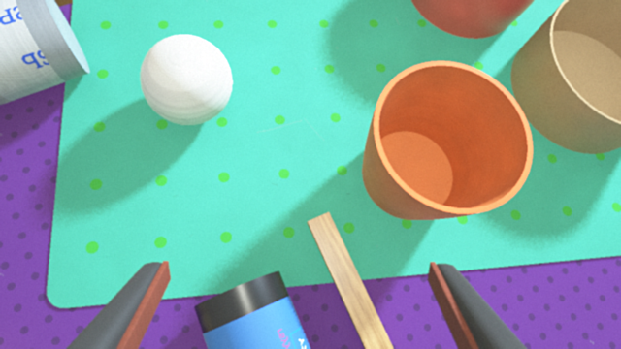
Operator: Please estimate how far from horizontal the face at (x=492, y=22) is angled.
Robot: 87°
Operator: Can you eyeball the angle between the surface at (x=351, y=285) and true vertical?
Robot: 90°
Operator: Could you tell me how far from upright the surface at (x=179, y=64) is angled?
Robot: 80°
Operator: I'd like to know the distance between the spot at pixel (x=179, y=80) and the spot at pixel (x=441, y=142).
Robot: 18.1 centimeters
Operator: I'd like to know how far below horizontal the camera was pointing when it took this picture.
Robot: 71°
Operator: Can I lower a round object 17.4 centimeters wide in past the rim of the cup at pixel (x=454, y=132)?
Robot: No
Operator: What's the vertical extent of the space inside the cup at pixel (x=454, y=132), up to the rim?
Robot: 7.0 centimeters
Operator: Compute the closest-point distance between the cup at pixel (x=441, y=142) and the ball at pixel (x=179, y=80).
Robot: 9.2 centimeters
